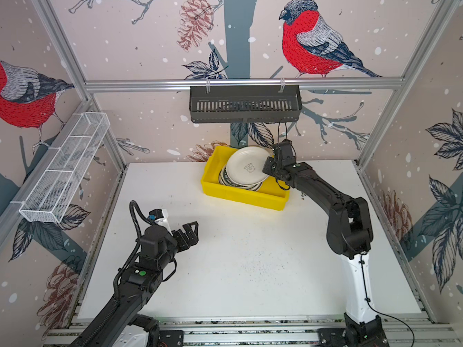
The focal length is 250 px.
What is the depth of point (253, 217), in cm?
105.1
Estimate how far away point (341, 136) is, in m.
1.188
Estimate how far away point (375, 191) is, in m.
1.186
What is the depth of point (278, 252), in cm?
94.1
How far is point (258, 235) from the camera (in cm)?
99.4
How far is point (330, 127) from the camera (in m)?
1.156
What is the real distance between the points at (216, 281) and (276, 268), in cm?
22.2
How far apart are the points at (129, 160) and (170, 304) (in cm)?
75.9
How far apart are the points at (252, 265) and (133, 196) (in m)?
0.612
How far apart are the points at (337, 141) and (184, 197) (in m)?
0.776
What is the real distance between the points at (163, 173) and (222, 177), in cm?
32.6
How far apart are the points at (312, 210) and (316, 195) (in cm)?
42.0
